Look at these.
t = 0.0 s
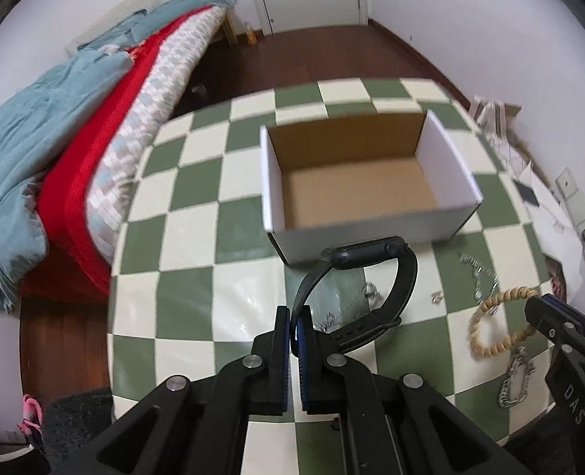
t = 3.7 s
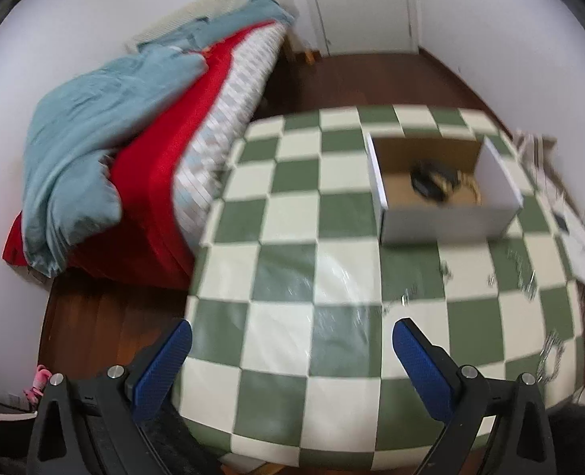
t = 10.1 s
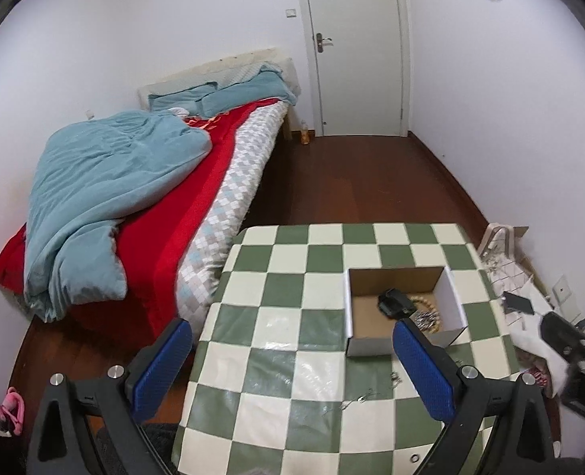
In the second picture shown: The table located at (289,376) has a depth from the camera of twenty-three centimetres.
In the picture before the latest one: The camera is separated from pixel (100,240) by fifty centimetres.
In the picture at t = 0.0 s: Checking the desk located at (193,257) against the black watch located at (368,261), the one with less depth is the black watch.
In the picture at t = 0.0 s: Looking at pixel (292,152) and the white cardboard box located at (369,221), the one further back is pixel (292,152).
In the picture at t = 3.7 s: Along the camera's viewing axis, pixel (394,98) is one hundred twenty centimetres out.
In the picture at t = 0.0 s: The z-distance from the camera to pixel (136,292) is twenty-five centimetres.
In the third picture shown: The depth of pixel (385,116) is two hundred six centimetres.
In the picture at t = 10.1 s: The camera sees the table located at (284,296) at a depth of forty-four centimetres.
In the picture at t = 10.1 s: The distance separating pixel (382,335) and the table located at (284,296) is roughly nineteen centimetres.
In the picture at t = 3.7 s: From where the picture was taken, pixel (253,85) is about sixty-seven centimetres away.
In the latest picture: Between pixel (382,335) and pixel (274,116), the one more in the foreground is pixel (382,335).
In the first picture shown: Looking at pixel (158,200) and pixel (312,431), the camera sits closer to pixel (312,431).
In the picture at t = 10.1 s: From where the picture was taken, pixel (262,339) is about thirty-eight centimetres away.
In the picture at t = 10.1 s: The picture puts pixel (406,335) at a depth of nine centimetres.
